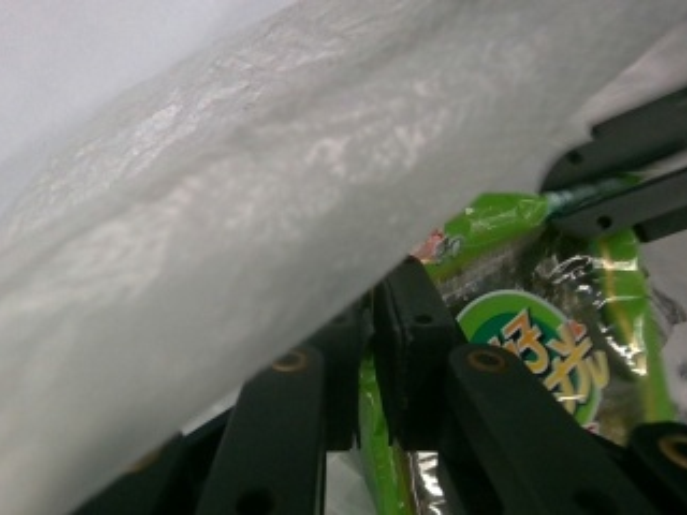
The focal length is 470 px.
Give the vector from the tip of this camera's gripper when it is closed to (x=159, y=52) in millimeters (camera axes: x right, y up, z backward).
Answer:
(-70, 83, -52)

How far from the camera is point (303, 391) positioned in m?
0.065

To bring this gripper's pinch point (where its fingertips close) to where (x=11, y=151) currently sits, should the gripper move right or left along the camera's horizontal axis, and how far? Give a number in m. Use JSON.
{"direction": "left", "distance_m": 0.107}

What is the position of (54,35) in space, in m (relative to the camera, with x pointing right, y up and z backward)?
(-0.100, 0.077, -0.154)

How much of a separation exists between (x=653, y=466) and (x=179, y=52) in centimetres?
18.0

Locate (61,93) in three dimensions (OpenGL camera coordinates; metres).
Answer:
(-0.094, 0.055, -0.150)

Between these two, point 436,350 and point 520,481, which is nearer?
point 520,481

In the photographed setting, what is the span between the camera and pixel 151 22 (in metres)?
0.168

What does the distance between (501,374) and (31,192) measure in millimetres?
140

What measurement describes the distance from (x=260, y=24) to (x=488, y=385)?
16.6cm

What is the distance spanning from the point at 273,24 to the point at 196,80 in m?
0.039

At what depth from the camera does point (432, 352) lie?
7.4 cm

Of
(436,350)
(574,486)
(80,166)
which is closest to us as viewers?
(574,486)

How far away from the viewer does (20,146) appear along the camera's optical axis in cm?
14.1

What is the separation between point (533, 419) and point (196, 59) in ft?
0.540

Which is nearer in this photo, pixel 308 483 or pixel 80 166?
pixel 308 483

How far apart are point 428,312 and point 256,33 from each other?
0.146 m

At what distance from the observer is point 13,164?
0.139 metres

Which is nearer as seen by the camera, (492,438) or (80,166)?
(492,438)

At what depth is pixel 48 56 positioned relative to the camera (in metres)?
0.151

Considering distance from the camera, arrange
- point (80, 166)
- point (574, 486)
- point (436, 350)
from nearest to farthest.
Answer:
point (574, 486) < point (436, 350) < point (80, 166)

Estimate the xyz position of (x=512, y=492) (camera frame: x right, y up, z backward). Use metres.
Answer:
(0.018, -0.025, -0.051)

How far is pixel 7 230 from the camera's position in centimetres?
13.0

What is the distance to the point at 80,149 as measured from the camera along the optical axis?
0.145 m

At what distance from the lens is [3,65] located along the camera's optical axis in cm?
14.5

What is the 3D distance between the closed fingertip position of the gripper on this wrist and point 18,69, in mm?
135

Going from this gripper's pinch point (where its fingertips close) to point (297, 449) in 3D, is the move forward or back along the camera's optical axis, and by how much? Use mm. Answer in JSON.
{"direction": "back", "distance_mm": 59}
